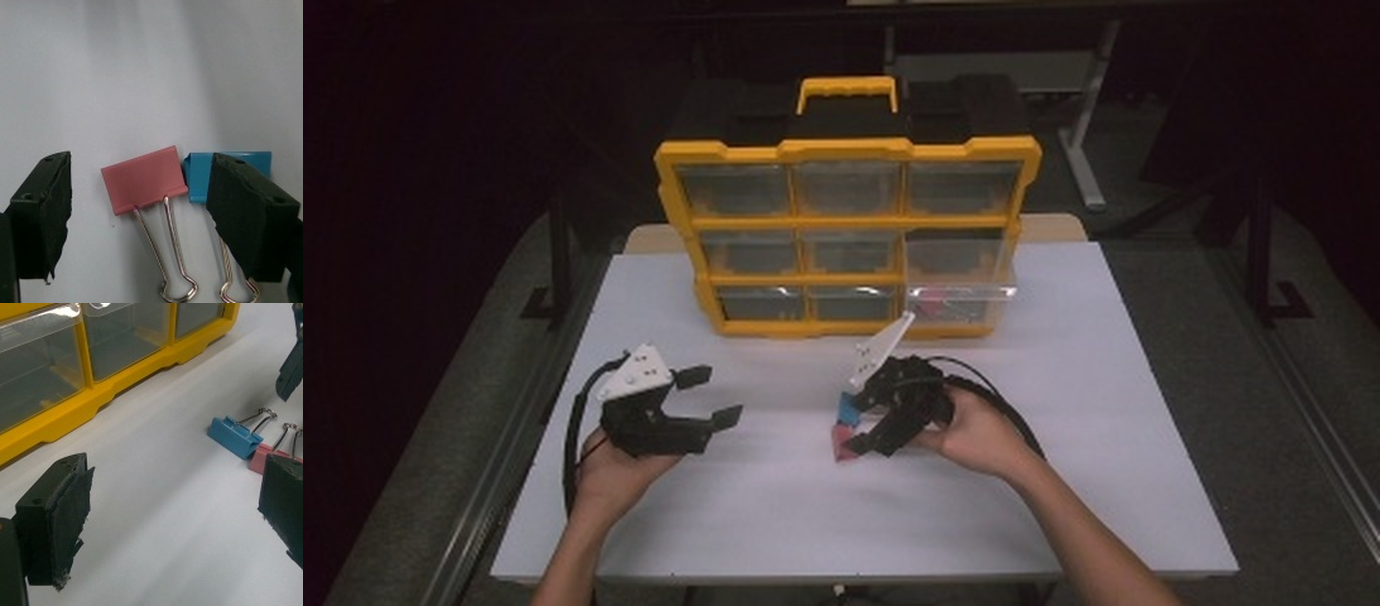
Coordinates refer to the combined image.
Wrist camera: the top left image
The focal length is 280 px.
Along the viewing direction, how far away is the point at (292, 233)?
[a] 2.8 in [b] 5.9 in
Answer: a
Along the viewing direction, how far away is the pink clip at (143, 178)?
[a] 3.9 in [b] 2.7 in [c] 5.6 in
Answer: c
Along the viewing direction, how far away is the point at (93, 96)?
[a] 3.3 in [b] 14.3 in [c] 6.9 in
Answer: c
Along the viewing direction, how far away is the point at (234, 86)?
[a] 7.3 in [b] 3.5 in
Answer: a
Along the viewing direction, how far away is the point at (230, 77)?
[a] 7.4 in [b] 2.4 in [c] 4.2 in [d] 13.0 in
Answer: a
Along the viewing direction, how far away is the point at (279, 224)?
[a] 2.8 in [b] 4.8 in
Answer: a
